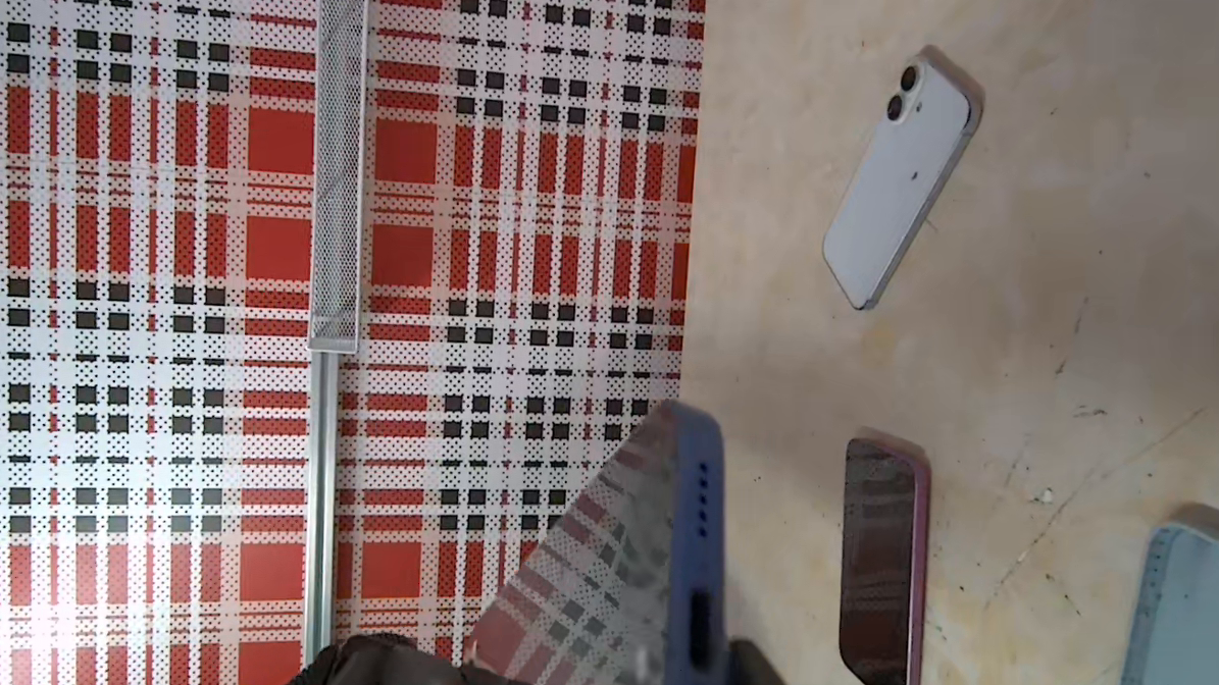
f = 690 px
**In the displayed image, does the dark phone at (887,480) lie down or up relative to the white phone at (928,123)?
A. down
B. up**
A

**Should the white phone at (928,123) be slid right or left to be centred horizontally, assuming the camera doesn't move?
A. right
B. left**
B

